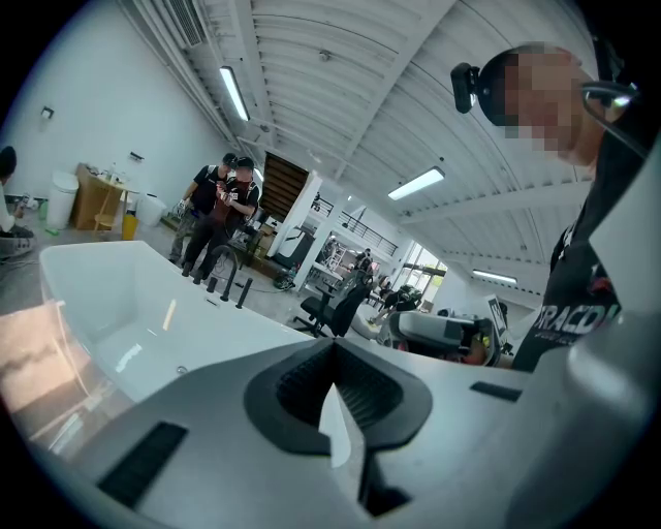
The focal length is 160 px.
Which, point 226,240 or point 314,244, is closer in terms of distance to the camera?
point 226,240

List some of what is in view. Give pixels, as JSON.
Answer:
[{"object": "ribbed ceiling", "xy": [341, 62]}]

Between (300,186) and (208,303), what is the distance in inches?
152.66

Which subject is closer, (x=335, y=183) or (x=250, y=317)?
(x=250, y=317)

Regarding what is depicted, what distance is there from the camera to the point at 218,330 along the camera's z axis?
0.720 metres

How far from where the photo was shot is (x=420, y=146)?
1475mm

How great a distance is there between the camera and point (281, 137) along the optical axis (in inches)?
105.68

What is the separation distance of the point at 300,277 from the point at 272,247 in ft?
3.060

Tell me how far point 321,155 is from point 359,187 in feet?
3.505

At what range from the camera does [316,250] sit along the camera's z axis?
3320 millimetres

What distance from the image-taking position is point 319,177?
130.26 inches

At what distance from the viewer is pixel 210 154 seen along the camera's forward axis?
2.705 metres

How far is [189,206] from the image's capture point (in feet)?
4.693

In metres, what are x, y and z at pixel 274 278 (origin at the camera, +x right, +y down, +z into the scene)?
(-1.203, 0.376, 3.177)

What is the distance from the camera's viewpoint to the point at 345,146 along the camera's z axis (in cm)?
221.5

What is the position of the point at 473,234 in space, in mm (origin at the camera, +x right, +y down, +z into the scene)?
(2630, -494, 2251)

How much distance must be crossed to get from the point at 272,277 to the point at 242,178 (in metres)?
2.162

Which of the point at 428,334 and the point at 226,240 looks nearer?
the point at 428,334
